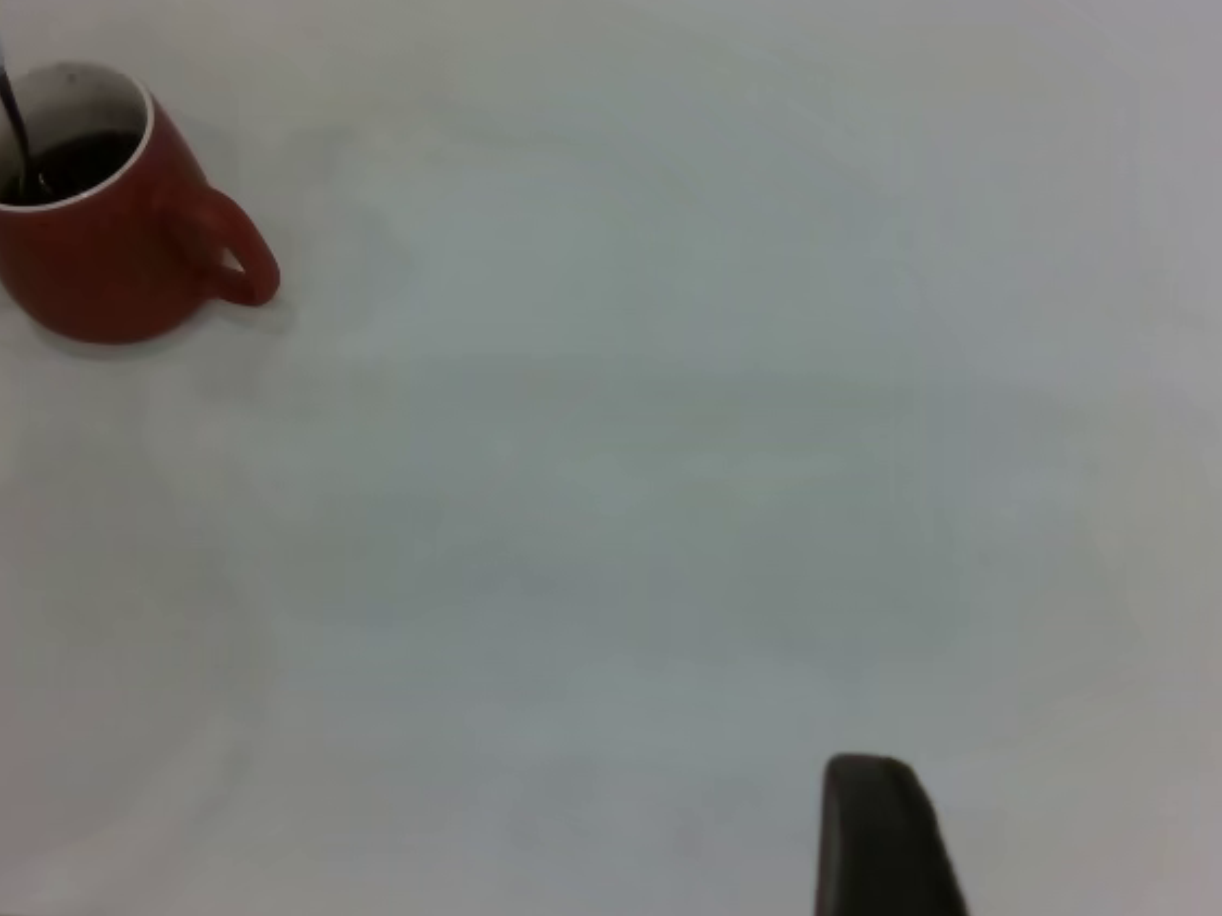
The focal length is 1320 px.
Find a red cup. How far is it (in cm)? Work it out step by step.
Pixel: (107, 265)
Edge pixels: (9, 292), (189, 150)
Size in the image = √((189 − 9)² + (292 − 150)²) = 229 px
Actual size ≈ 9.7 cm
Depth = focal length × actual size ÷ size in the image = 1320 × 9.7 ÷ 229 = 55.9 cm
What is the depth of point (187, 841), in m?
0.476
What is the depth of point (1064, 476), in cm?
53.8
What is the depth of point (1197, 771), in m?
0.480
